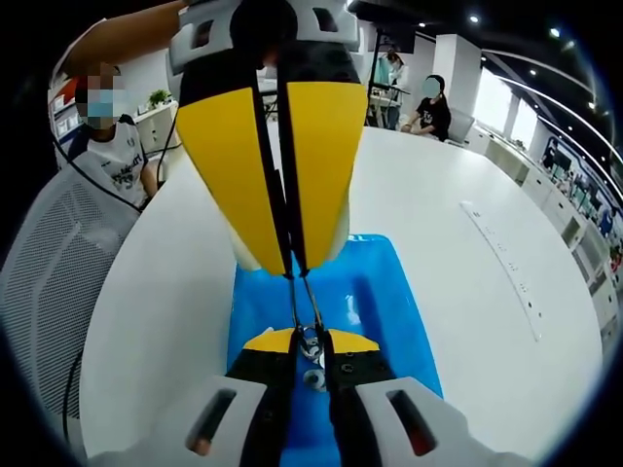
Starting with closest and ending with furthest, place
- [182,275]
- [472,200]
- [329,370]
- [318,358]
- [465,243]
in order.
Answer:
[329,370] < [318,358] < [182,275] < [465,243] < [472,200]

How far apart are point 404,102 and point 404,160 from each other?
1.911 meters

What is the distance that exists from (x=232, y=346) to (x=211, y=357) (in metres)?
0.058

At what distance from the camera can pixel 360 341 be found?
0.286 feet

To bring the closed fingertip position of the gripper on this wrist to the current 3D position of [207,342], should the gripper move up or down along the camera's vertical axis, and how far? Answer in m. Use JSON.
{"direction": "down", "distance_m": 0.027}

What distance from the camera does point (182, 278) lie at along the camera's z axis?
0.181 meters

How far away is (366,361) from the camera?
0.238 feet

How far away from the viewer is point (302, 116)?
44 millimetres

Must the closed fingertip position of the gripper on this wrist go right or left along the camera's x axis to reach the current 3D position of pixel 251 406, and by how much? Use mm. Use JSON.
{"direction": "left", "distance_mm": 23}

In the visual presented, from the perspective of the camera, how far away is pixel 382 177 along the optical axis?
356 millimetres

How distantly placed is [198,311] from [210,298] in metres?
0.019

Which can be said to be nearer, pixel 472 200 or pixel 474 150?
pixel 472 200

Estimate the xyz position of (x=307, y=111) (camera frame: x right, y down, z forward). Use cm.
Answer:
(-0.2, -3.1, 4.4)

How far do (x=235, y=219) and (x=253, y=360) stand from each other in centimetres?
6.1

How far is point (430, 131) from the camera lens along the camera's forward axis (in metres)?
1.556

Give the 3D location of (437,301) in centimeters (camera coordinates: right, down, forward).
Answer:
(13.0, 6.7, 18.1)

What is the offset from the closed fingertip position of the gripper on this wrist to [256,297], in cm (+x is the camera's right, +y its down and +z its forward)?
(-5.4, -1.0, 4.3)

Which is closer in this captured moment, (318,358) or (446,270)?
(318,358)

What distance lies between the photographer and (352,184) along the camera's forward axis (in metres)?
0.327

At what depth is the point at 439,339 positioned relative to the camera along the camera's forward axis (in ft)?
0.495

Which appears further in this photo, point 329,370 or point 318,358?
point 318,358

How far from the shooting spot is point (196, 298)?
0.554 feet

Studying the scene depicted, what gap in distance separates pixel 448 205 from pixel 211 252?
1.241 feet

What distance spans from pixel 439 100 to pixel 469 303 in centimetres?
202.3

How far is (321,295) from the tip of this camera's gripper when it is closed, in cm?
5.6

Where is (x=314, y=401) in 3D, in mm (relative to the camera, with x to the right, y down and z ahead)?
(1, 119, 115)

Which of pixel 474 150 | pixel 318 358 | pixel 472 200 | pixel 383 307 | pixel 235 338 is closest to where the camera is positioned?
pixel 235 338
